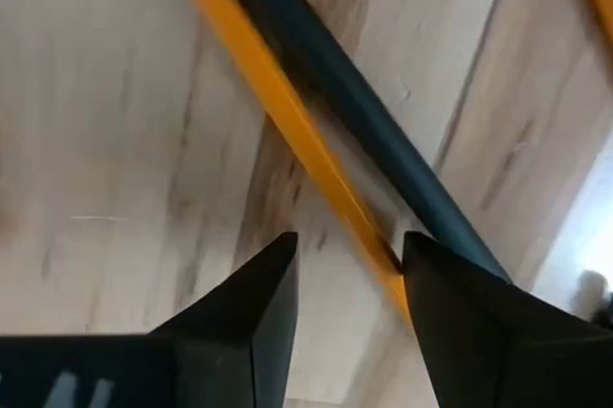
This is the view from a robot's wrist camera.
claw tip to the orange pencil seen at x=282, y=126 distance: 3.8 centimetres
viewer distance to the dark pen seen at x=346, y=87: 9.4 centimetres
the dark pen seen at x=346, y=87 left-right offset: left: 0.3 centimetres
